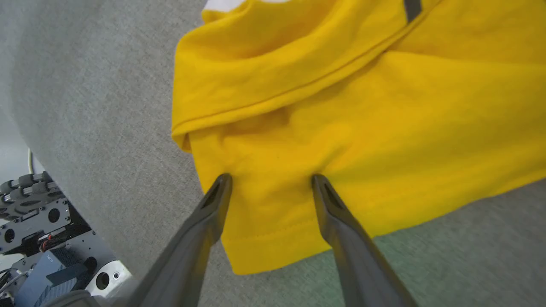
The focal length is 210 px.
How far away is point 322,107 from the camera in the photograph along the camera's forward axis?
0.10m

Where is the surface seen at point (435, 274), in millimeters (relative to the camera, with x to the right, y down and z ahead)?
(75, 56, 92)

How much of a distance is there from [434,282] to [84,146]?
20.5cm

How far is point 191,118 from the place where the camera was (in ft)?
0.33

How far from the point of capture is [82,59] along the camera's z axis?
137 mm

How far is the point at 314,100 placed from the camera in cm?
10.3

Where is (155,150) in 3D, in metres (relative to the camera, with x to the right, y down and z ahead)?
(-0.064, -0.001, 0.118)

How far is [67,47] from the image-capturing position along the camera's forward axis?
0.14 metres

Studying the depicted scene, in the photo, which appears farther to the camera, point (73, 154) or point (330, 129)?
point (73, 154)

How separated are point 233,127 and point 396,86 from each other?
7.9cm

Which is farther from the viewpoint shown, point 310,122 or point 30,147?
point 30,147

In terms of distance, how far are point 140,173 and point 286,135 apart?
8.5 centimetres

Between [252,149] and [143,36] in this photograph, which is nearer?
[252,149]

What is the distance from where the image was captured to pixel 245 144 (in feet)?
0.35

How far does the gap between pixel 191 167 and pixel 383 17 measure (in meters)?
0.12

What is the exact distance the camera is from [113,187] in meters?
0.12

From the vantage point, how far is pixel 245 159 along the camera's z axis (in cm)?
10.5
